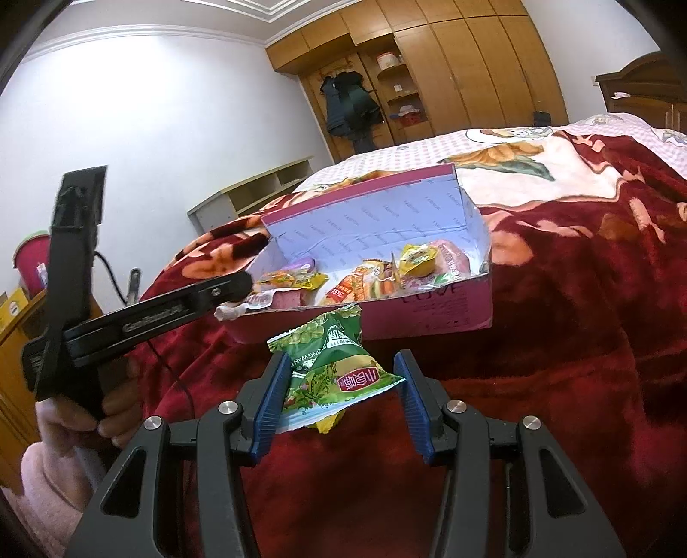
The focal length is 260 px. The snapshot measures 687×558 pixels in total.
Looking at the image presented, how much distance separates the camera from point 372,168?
893 millimetres

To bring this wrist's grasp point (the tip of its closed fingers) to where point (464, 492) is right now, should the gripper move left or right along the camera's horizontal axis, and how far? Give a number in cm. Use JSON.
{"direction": "right", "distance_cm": 2.7}

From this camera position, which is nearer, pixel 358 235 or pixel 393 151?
pixel 358 235

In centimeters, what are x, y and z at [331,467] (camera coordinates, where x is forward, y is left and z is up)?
(14.6, 0.8, -11.8)

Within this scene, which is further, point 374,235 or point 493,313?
point 374,235

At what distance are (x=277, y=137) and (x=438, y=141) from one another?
6.737ft

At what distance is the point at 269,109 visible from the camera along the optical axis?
222.8 cm

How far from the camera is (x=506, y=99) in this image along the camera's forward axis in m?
1.754

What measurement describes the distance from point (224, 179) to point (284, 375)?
205.4 centimetres

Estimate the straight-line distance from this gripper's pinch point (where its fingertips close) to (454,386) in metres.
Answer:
0.091

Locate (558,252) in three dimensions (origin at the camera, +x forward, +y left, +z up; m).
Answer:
(0.183, -0.197, 0.033)

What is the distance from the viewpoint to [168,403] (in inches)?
9.38

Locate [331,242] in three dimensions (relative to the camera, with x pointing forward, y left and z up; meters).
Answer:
(0.367, 0.018, 0.065)

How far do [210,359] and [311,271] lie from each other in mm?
174

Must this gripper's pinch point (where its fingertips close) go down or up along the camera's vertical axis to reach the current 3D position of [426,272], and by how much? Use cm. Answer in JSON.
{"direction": "up", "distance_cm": 4.9}

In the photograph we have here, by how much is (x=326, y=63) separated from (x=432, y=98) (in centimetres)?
156.2

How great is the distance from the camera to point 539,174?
15.54 inches

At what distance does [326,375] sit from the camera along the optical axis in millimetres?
105

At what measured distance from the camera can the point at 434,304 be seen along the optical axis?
0.177 meters

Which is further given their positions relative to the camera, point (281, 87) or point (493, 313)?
point (281, 87)

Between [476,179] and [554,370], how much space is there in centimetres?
46.7

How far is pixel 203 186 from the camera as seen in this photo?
1573mm

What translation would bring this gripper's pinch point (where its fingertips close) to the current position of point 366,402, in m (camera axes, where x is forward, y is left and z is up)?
(0.057, -0.015, -0.049)

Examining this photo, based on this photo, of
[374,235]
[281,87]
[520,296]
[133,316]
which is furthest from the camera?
[281,87]

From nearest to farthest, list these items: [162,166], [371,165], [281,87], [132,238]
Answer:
[371,165] → [132,238] → [162,166] → [281,87]

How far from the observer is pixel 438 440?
66 millimetres

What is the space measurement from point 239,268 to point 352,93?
3.115m
